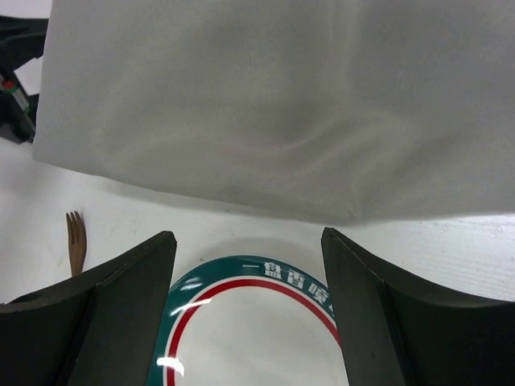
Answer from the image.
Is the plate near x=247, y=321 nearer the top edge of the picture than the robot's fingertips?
No.

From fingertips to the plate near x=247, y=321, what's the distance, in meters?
Around 0.133 m.

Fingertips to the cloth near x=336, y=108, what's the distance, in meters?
Around 0.134 m.

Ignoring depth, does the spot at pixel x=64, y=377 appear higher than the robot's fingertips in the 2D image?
No.

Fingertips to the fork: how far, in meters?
Around 0.264 m.

